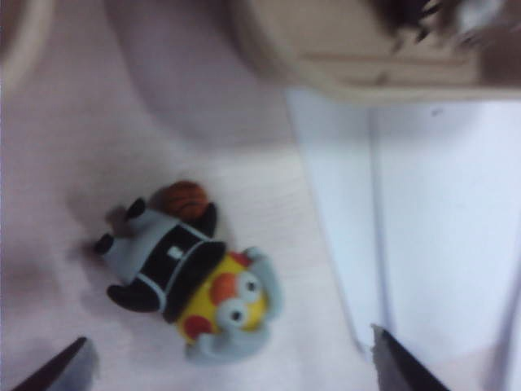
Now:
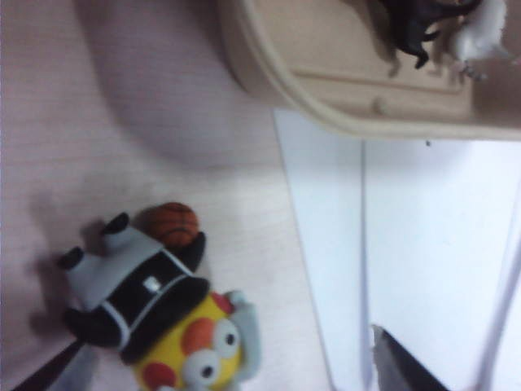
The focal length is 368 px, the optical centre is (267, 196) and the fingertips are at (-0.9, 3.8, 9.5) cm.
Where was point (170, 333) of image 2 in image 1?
[199, 290]
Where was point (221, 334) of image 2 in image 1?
[242, 283]
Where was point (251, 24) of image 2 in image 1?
[253, 16]
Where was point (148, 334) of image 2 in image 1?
[181, 294]
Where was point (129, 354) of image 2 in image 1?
[170, 314]
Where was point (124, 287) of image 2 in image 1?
[153, 259]
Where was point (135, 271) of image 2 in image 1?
[159, 244]
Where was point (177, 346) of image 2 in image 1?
[207, 299]
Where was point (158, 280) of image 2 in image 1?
[180, 248]
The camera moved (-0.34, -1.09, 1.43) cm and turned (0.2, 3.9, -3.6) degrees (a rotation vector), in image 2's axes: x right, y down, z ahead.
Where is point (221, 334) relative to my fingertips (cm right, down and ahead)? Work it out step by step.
In image 1: (242, 283)
Lens distortion: small
Corrected for the turn = (242, 283) rotated by (-0.2, -3.9, 3.6) degrees = (211, 282)
Parallax in y = 282 - 334 = -52 px
Pixels from centre = 282 - 196 = 86 px
Depth = (focal length × move down - pixels from centre × move ahead) / parallax = (368 × (-1.09) - 86 × 1.43) / (-52) = (-401.12 - 122.98) / (-52) = -524.1 / (-52) = 10.1 cm
Right of the camera = (x - centre x) × depth / focal length = (221 - 267) × 10.1 / 368 = -1.3 cm
Down from the camera = (y - centre y) × depth / focal length = (334 - 196) × 10.1 / 368 = 3.8 cm
From the fingertips = (right, down, depth) - fingertips = (-1.3, 3.8, 10.1) - (-0.9, 3.8, 9.5) = (-0.4, 0.0, 0.6) cm
If I closed now, would that point be between the fingertips? maybe
